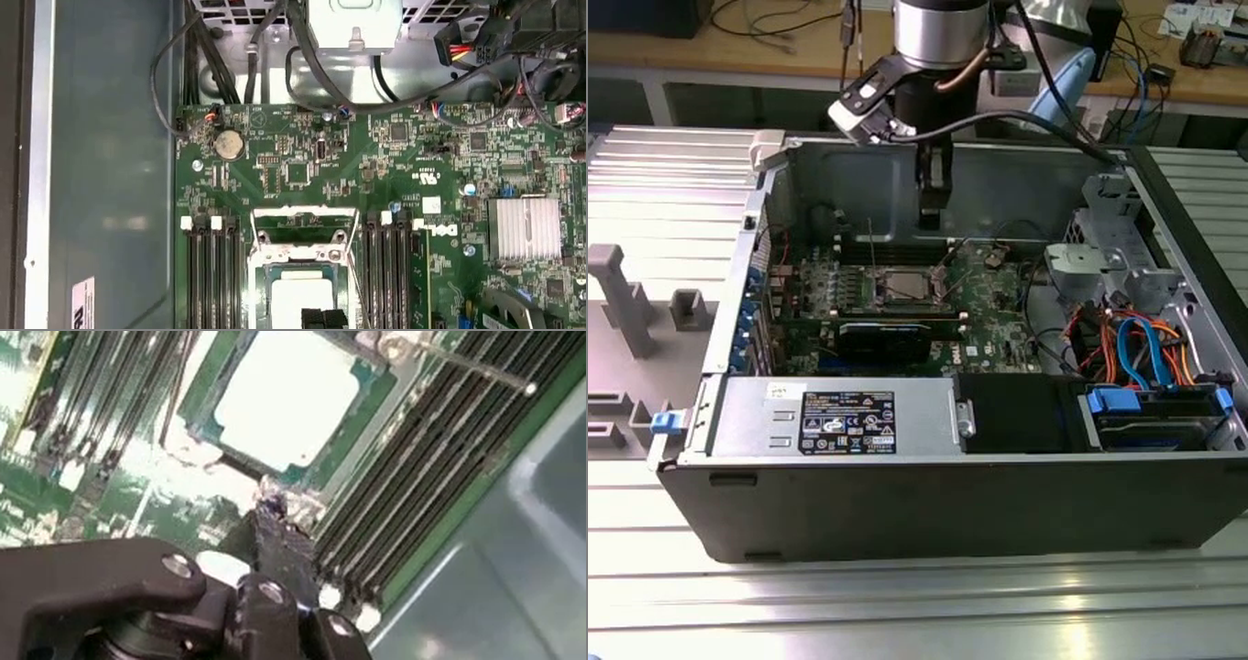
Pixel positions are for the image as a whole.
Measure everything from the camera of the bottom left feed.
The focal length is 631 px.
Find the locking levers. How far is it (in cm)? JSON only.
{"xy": [477, 363], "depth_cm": 22.6}
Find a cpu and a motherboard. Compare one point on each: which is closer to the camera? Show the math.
Cpu: pixel (291, 382), depth ≈ 22.6 cm
Motherboard: pixel (113, 487), depth ≈ 25.7 cm
Comparison: 22.6 < 25.7
Closer: cpu
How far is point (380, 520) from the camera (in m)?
0.26
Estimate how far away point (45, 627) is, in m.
0.09
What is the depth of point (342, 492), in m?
0.25
